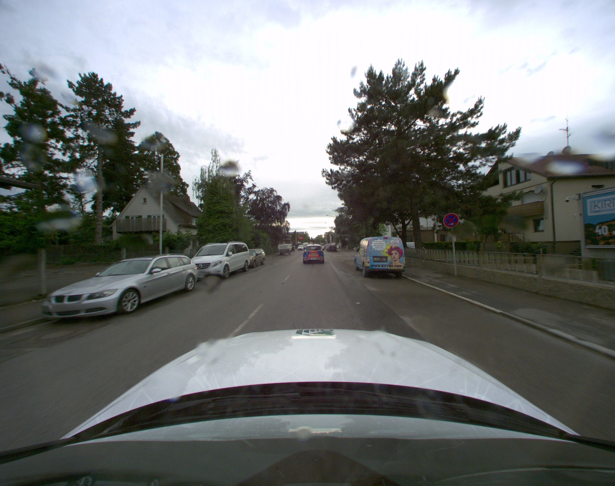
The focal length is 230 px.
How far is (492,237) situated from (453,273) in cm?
2046

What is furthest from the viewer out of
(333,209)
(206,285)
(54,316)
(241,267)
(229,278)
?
(333,209)

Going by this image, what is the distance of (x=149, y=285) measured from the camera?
656 centimetres

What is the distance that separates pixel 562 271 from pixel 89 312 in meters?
11.3

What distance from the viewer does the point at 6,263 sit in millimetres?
22834

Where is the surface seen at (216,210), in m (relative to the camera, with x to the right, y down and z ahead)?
(-8.91, -2.91, 21.46)

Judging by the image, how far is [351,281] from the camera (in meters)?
9.23

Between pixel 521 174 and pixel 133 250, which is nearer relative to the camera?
pixel 521 174

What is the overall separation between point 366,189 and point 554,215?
19436mm

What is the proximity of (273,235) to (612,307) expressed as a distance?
43880mm

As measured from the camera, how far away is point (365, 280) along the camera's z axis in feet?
30.7

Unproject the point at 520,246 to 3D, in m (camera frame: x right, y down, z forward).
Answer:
(20.29, 0.46, 22.33)

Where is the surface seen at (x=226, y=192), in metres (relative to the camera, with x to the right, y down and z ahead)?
(-8.49, -4.85, 22.82)

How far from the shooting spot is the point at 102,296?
17.5ft

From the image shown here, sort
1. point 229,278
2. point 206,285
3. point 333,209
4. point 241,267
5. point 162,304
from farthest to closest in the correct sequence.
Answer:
1. point 333,209
2. point 241,267
3. point 229,278
4. point 206,285
5. point 162,304

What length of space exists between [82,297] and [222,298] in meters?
3.06

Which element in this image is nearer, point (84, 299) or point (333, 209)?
point (84, 299)

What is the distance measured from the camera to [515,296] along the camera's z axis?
586cm

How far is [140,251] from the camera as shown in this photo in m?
25.9

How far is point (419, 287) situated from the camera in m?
7.80

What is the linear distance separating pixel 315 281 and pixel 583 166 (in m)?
28.7

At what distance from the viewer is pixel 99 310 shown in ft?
17.4

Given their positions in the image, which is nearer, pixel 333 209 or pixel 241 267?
pixel 241 267
